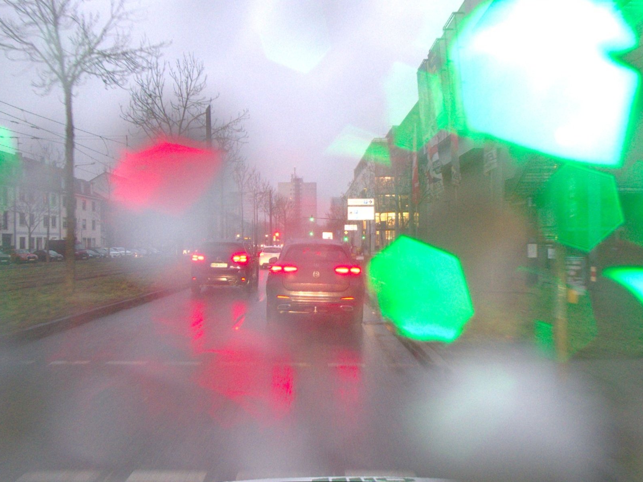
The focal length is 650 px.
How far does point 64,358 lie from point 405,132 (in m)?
41.6

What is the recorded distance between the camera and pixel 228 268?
1935 cm

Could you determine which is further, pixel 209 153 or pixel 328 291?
pixel 209 153

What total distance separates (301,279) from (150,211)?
58.9m

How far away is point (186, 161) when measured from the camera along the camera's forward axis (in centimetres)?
2898

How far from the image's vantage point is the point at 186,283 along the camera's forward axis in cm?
2288

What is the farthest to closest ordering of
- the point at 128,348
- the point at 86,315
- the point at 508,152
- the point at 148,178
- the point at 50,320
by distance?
the point at 148,178 > the point at 508,152 > the point at 86,315 > the point at 50,320 > the point at 128,348

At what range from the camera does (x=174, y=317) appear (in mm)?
13392

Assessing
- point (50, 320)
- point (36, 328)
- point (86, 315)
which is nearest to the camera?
point (36, 328)

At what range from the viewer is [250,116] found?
2950 cm

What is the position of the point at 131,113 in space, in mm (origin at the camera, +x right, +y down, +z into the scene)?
(-7922, -5068, 27168)

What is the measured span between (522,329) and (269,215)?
4709 mm

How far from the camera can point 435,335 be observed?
35.1 ft

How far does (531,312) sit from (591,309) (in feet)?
4.61

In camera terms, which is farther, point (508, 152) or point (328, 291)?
point (508, 152)

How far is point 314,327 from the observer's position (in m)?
11.4

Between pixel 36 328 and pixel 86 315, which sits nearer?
pixel 36 328

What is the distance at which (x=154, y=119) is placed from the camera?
28.2 m

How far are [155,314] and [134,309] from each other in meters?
1.24

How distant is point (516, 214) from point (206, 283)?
3578 cm

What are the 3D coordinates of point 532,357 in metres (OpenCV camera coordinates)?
(2.79, 1.47, 8.54)

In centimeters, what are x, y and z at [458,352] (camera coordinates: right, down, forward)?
(190, 148, 897)

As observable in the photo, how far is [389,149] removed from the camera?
159ft
